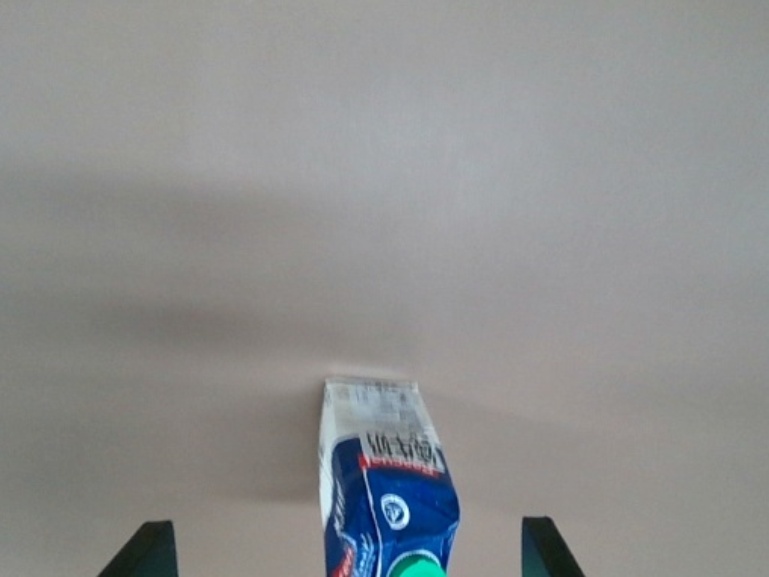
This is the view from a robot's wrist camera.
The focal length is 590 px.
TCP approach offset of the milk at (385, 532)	131 millimeters
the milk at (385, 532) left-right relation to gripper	Right
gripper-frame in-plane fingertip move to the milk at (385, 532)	Right by 10 millimeters, then down by 68 millimeters
